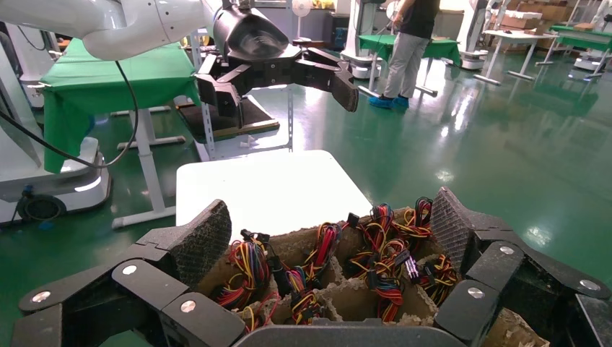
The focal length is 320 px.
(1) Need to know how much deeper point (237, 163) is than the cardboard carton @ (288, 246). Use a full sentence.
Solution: From the camera, point (237, 163) is more distant than the cardboard carton @ (288, 246) by 0.659 metres.
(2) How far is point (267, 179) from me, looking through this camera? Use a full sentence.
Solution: Seen from the camera, point (267, 179) lies at a depth of 1.033 metres.
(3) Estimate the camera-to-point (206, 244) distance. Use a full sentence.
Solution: From the lens, point (206, 244) is about 0.122 metres away.
